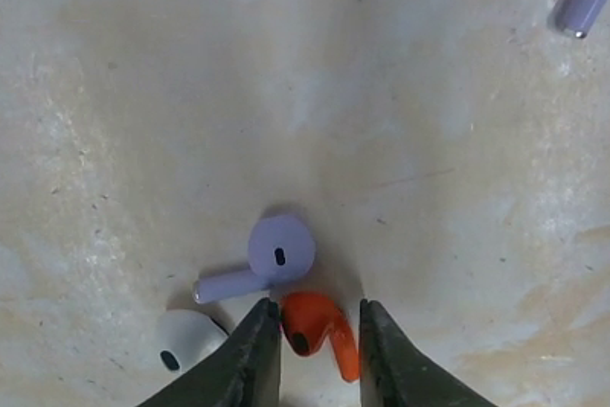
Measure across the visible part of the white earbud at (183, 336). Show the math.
Actual span: about 1.6 cm
Edge pixels: (160, 361), (205, 315)
Apparent span = sqrt((205 - 160)^2 + (361 - 315)^2) = 64 px
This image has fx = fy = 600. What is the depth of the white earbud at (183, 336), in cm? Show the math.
Depth = focal length * actual span / apparent span = 600 * 1.6 / 64 = 15.0 cm
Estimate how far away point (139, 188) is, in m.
0.139
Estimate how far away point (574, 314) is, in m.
0.157
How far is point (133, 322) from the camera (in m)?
0.155
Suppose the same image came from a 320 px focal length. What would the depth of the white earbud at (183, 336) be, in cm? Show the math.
Depth = focal length * actual span / apparent span = 320 * 1.6 / 64 = 8.0 cm
